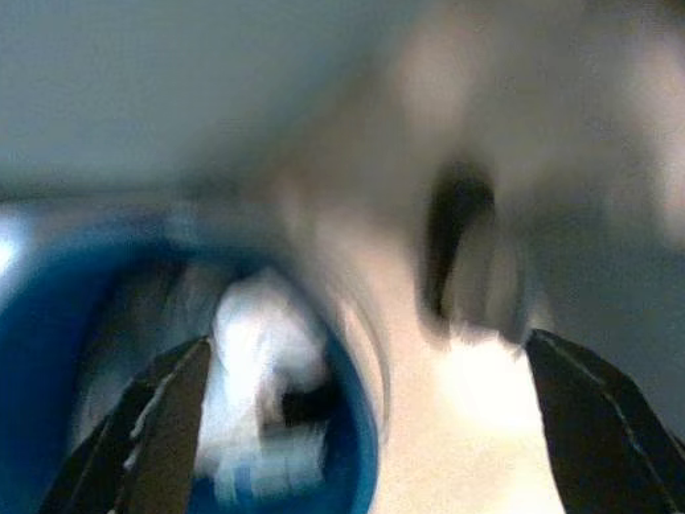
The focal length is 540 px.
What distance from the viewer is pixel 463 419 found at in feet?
1.99

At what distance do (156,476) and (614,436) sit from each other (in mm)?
69

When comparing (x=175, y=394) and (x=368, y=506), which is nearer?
(x=175, y=394)

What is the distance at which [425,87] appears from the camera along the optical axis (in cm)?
58.7

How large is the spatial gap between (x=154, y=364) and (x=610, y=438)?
0.254 feet

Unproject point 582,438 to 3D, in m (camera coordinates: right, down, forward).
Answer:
(0.040, 0.030, 0.090)

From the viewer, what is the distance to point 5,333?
353 mm

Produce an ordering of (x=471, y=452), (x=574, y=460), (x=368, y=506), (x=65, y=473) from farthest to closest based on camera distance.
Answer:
1. (x=471, y=452)
2. (x=368, y=506)
3. (x=574, y=460)
4. (x=65, y=473)

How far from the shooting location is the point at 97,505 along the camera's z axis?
6.7 centimetres

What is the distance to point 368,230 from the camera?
597 mm

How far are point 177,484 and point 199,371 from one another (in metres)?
0.02

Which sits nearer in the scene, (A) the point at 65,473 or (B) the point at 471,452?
(A) the point at 65,473

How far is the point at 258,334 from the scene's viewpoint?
407mm

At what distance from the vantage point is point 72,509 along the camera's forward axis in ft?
0.22

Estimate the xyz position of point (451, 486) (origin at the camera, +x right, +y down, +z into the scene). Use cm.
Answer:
(12.8, 27.1, 63.1)

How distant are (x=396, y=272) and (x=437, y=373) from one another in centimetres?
12.1

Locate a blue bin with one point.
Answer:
[355, 485]

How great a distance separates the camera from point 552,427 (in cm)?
10.2
